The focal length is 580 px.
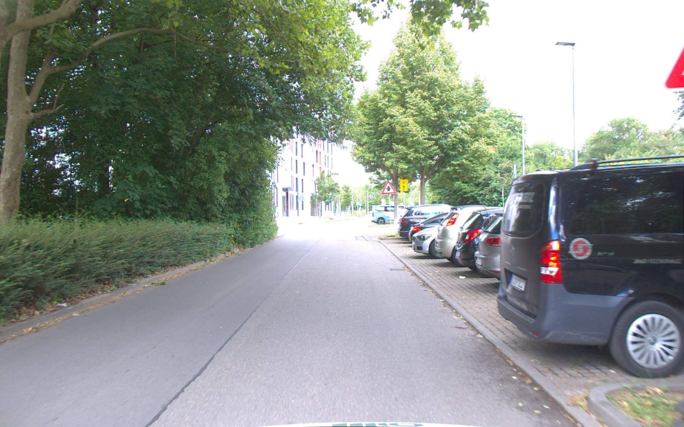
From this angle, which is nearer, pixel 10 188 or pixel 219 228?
pixel 10 188

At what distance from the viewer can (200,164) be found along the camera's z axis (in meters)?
16.1

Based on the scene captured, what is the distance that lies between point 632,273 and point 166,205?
13010 millimetres

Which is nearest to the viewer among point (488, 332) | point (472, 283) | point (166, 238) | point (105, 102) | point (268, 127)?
point (488, 332)

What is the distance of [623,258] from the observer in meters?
5.12

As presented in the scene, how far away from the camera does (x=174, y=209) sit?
1770 cm

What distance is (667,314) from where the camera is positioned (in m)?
5.13

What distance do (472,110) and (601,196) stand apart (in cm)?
2608

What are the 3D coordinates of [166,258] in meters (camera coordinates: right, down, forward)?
(-4.06, 1.03, 12.88)

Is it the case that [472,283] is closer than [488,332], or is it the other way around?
[488,332]

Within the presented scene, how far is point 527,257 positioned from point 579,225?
699mm

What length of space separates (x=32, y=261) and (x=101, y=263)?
1684 millimetres

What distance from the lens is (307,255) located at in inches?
758

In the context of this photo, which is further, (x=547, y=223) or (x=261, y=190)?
(x=261, y=190)

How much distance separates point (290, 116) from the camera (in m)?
18.4

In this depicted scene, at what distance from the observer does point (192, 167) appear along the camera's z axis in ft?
52.2

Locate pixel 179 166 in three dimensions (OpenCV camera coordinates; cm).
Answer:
(-506, -125, 1725)

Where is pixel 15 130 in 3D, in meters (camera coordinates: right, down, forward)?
(-7.03, -1.61, 12.19)

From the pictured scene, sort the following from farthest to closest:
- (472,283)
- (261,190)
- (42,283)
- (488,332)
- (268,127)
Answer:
(261,190)
(268,127)
(472,283)
(42,283)
(488,332)

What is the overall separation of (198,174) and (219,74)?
3.40m

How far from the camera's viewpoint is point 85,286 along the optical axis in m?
9.15

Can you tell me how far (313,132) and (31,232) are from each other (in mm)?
11684

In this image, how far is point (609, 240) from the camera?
202 inches
